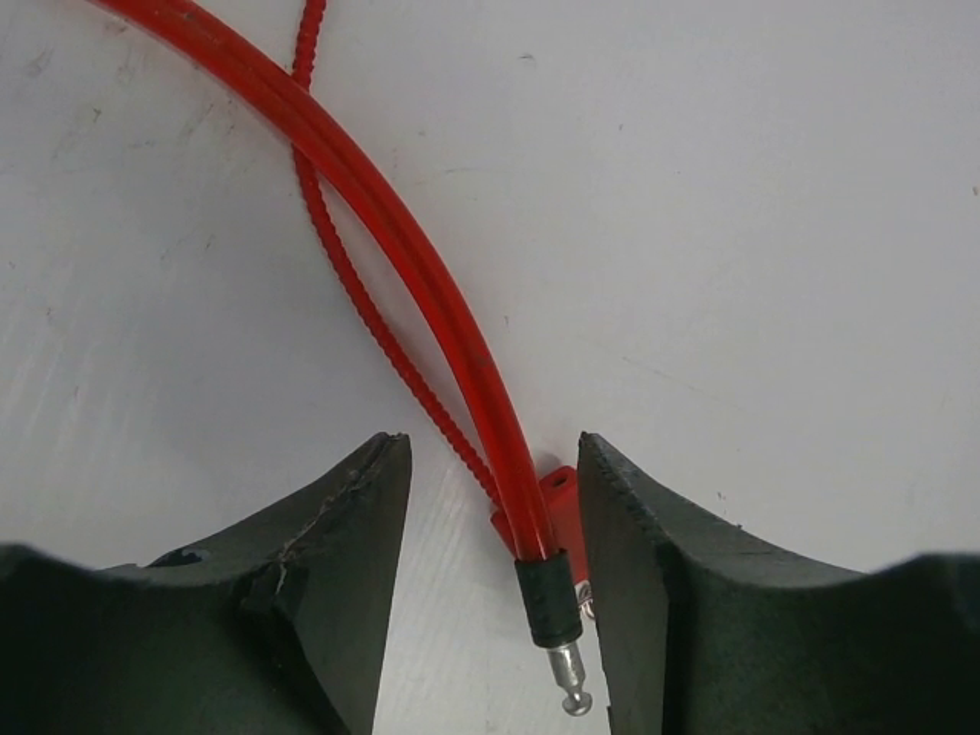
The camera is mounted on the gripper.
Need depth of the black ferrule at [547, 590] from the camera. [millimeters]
176
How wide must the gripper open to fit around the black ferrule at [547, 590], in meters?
0.015
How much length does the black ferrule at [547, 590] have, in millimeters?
26
